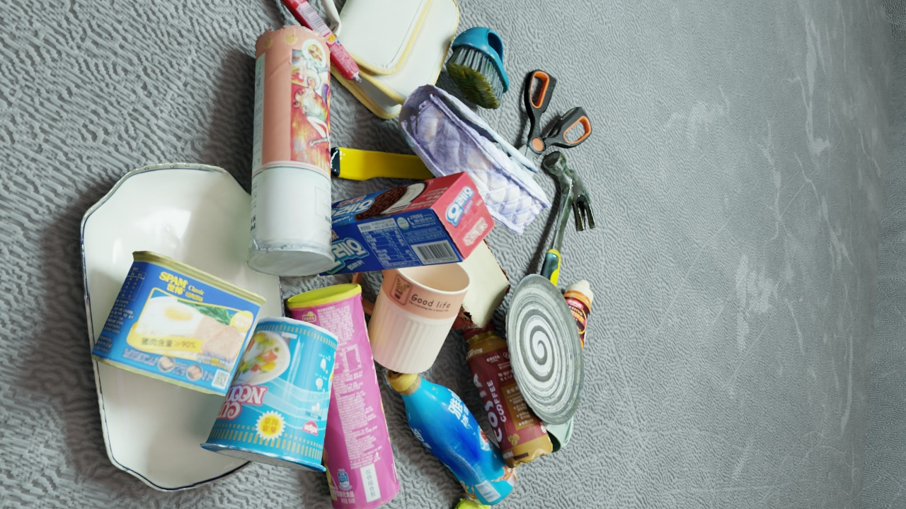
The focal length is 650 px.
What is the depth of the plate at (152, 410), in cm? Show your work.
Edge pixels: (162, 163), (208, 483)
True size across the line of sight ≈ 27.1 cm
Apparent size = √((208 − 162)² + (483 − 163)²) = 323 px
Depth = focal length × true size / apparent size = 650 × 27.1 / 323 = 54.5 cm
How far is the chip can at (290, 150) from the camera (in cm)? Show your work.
Edge pixels: (290, 25), (290, 276)
True size across the line of sight ≈ 22.1 cm
Apparent size = 276 − 25 = 251 px
Depth = focal length × true size / apparent size = 650 × 22.1 / 251 = 57.2 cm
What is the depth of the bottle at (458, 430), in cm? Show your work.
Edge pixels: (390, 371), (497, 503)
True size across the line of sight ≈ 19.2 cm
Apparent size = √((497 − 390)² + (503 − 371)²) = 170 px
Depth = focal length × true size / apparent size = 650 × 19.2 / 170 = 73.4 cm
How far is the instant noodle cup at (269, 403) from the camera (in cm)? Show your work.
Edge pixels: (289, 317), (262, 462)
True size across the line of sight ≈ 12.2 cm
Apparent size = √((289 − 262)² + (462 − 317)²) = 147 px
Depth = focal length × true size / apparent size = 650 × 12.2 / 147 = 53.9 cm
